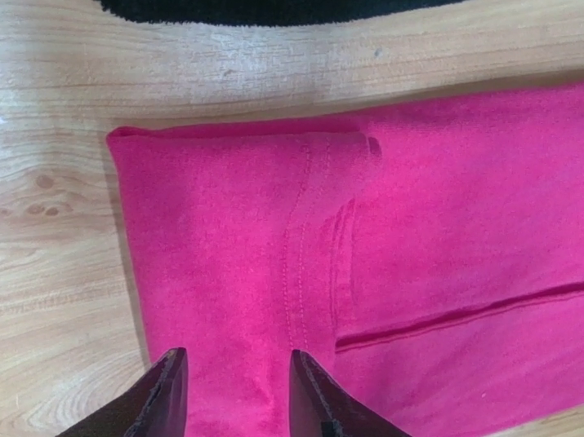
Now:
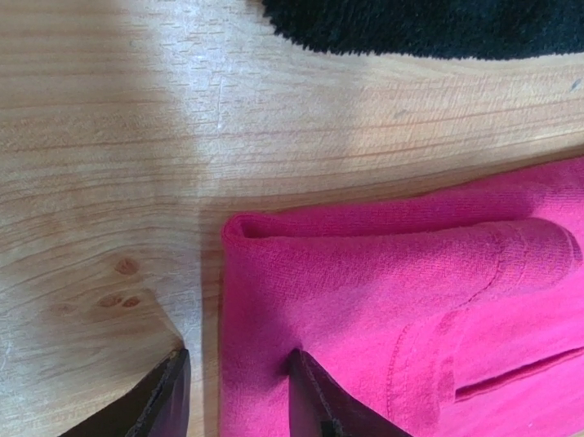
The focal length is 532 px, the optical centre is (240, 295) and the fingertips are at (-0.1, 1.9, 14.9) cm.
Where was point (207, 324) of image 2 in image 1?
[117, 239]
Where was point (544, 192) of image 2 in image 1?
[368, 120]
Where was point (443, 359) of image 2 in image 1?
[337, 285]
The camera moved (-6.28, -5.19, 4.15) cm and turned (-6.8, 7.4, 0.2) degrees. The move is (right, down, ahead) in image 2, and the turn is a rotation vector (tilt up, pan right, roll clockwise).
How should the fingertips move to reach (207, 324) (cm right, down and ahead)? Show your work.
In image 1: (117, 239)
Lens distortion: small
Corrected for the turn = (117, 239) rotated by (6.8, -7.4, -0.2) degrees = (38, 171)
Parallax in x = 38 - 207 = -169 px
Pixels from centre = 38 - 240 = -202 px
Depth = (focal length × move right - pixels from centre × move ahead) / parallax = (532 × (-6.28) - (-202) × 4.15) / (-169) = (-3340.96 - (-838.3)) / (-169) = -2502.66 / (-169) = 14.8 cm
Right of the camera = (x - centre x) × depth / focal length = (207 - 240) × 14.8 / 532 = -0.9 cm
Down from the camera = (y - centre y) × depth / focal length = (324 - 295) × 14.8 / 532 = 0.8 cm
From the fingertips = (right, down, depth) - fingertips = (-0.9, 0.8, 14.8) - (-0.1, 1.9, 14.9) = (-0.8, -1.1, -0.1) cm
Is that point where the fingertips would close? maybe
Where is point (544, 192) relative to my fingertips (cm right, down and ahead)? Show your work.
In image 1: (368, 120)
Lens distortion: small
Corrected for the turn = (368, 120) rotated by (6.8, -7.4, -0.2) degrees = (301, 51)
Parallax in x = 301 - 544 = -243 px
Pixels from centre = 301 - 240 = 61 px
Depth = (focal length × move right - pixels from centre × move ahead) / parallax = (532 × (-6.28) - 61 × 4.15) / (-243) = (-3340.96 - 253.15) / (-243) = -3594.11 / (-243) = 14.8 cm
Right of the camera = (x - centre x) × depth / focal length = (544 - 240) × 14.8 / 532 = 8.5 cm
Down from the camera = (y - centre y) × depth / focal length = (192 - 295) × 14.8 / 532 = -2.9 cm
From the fingertips = (right, down, depth) - fingertips = (8.5, -2.9, 14.8) - (-0.1, 1.9, 14.9) = (8.6, -4.8, -0.1) cm
Is that point where the fingertips would close? no
